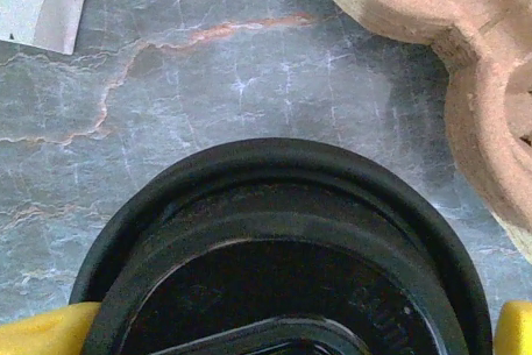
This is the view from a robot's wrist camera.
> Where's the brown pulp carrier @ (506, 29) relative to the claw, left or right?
Easy: right.
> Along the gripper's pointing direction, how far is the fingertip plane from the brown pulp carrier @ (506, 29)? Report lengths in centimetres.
About 6.7 centimetres.
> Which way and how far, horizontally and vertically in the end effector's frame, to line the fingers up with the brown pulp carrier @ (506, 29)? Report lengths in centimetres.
Move the gripper 6.0 centimetres to the right and 4.7 centimetres up.
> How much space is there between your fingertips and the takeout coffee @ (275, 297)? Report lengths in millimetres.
Approximately 16 millimetres.
